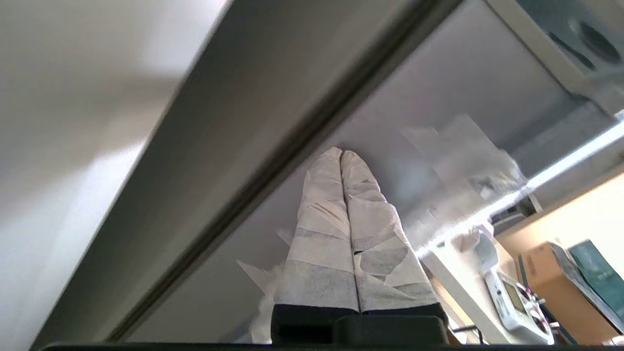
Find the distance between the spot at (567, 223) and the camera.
147.6 centimeters.
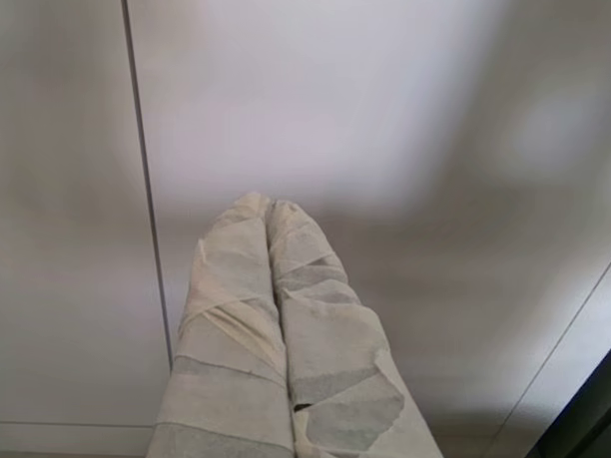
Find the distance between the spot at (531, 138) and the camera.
56.6 centimeters.
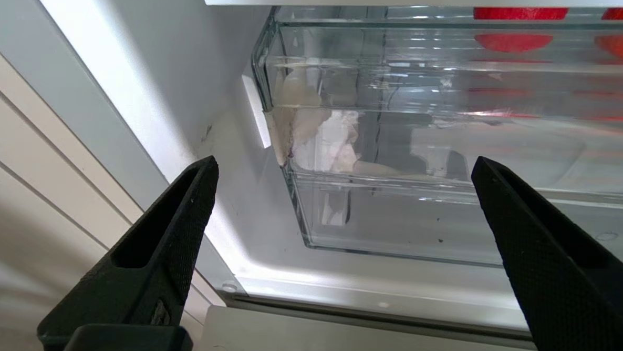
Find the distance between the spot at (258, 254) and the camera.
23.0 centimeters.
